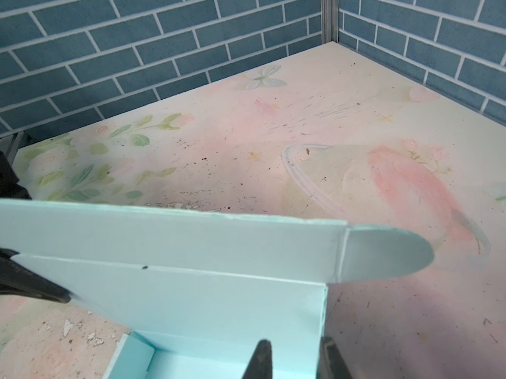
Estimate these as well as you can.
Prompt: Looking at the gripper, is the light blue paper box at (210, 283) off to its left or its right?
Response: Left.

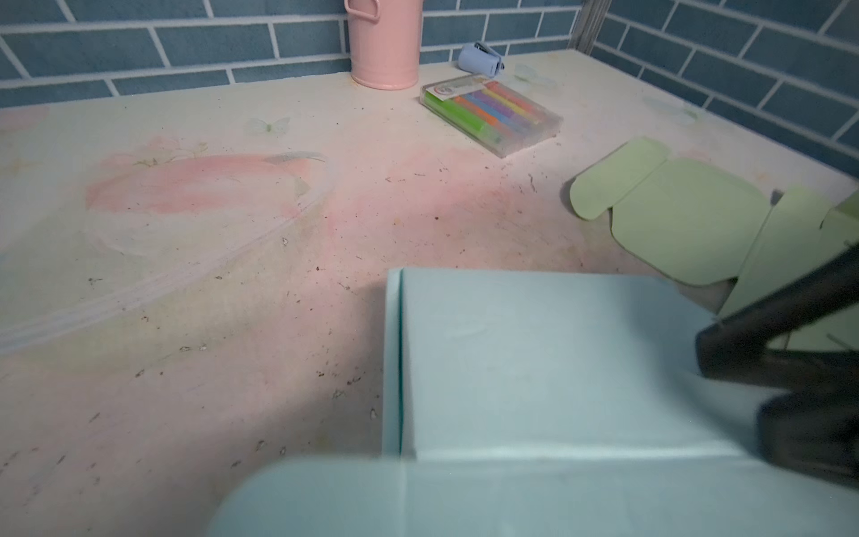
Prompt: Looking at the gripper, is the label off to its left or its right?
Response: Right.

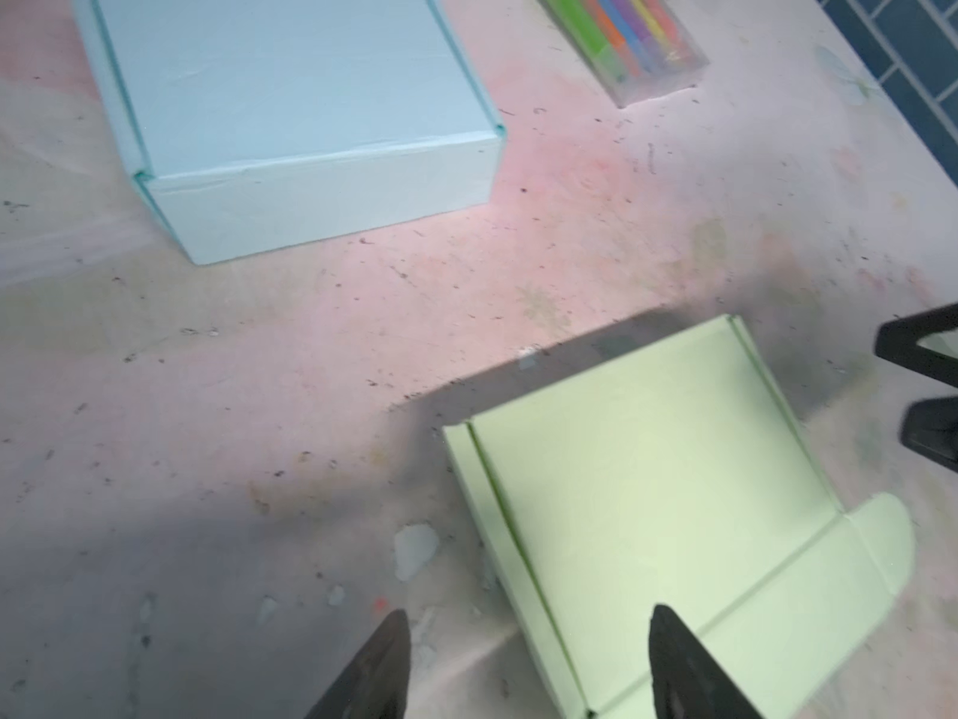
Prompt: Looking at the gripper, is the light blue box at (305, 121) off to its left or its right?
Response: Left.

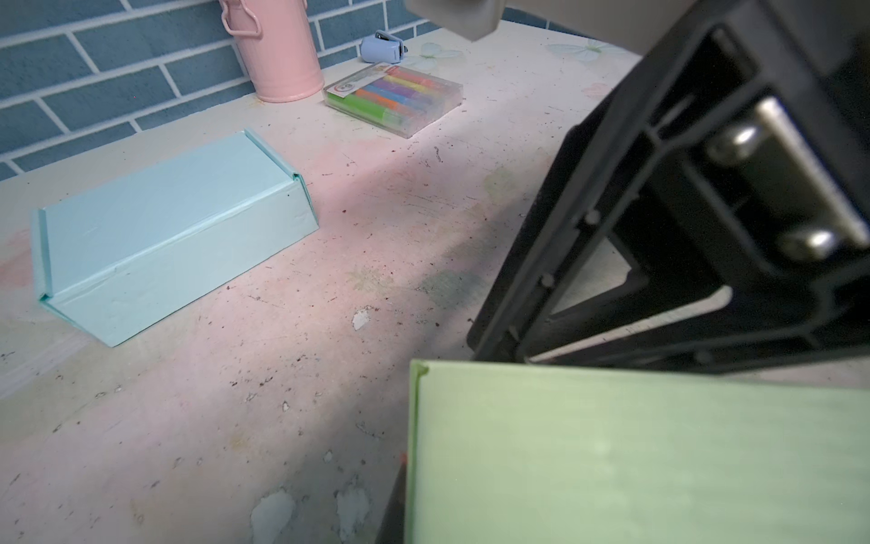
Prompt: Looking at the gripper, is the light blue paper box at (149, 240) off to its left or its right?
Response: Left.

